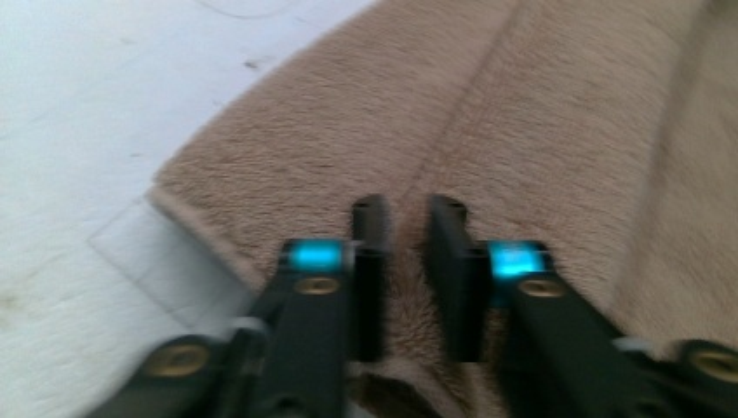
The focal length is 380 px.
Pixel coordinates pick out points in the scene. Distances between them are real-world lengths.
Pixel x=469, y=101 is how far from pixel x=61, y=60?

~177 mm

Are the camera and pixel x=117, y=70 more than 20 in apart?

no

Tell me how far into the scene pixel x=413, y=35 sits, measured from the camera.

Around 182 mm.

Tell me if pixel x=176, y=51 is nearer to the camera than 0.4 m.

yes

